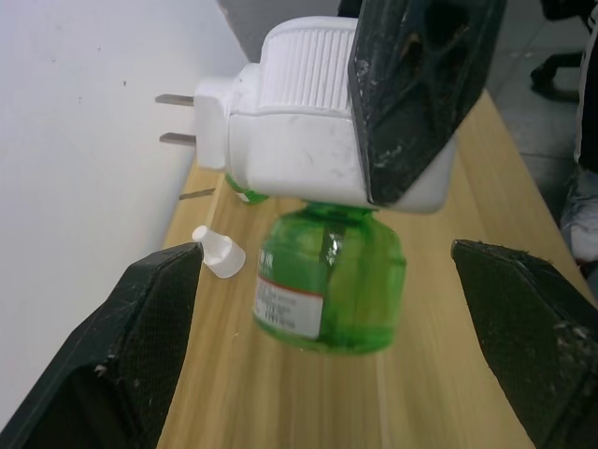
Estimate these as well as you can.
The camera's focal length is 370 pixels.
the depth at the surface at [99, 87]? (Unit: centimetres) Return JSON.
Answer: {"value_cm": 33}
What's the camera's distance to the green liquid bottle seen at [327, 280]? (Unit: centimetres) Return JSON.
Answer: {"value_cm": 9}
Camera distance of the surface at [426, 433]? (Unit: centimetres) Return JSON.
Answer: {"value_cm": 16}
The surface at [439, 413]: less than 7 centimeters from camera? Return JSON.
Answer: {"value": false}
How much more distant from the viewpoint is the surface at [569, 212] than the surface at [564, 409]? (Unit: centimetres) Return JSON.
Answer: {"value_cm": 75}
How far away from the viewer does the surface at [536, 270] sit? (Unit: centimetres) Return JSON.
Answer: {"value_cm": 7}
